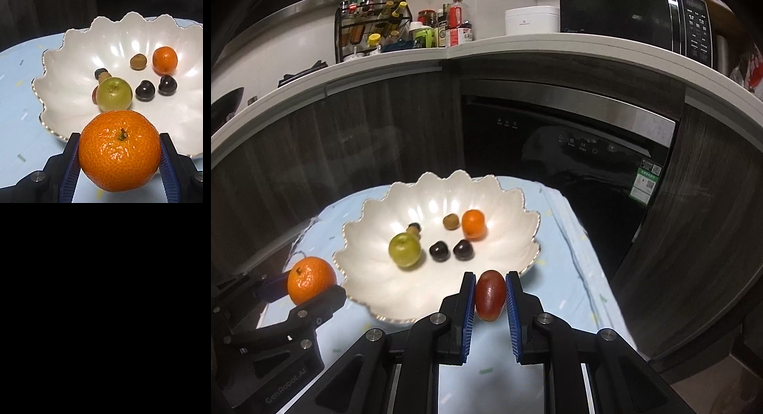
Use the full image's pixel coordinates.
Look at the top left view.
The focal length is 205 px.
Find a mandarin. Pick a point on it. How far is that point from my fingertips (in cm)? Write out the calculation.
Where the fingertips would meet: at (116, 140), depth ≈ 13.1 cm
Mandarin: at (120, 151), depth ≈ 9.2 cm
Ahead = object depth - fingertip depth = 9.2 - 13.1 = -3.9 cm
Right of the fingertips ≈ 0.2 cm
Down from the fingertips ≈ -0.5 cm
Distance = √(ahead² + right² + down²) = √((-3.9)² + 0.2² + (-0.5)²) = 3.9 cm
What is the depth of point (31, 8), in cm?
52.4
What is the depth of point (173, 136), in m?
0.249
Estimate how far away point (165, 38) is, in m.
0.348
